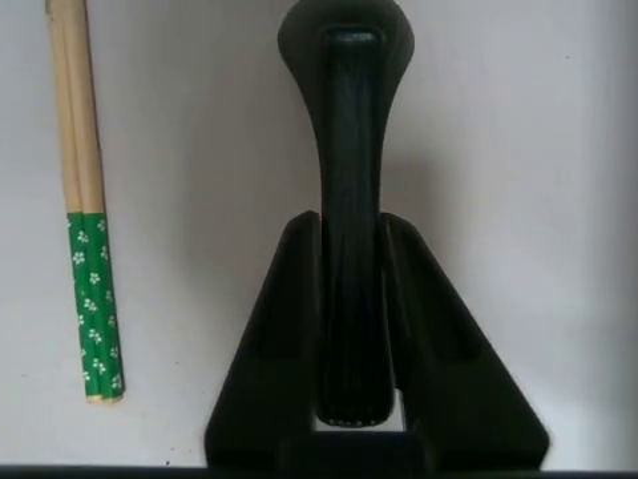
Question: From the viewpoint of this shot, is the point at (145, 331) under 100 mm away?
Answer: Nope.

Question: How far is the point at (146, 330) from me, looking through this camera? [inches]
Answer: 7.1 in.

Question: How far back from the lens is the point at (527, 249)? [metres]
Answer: 0.178 m.

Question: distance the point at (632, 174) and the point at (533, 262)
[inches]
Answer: 2.0 in.

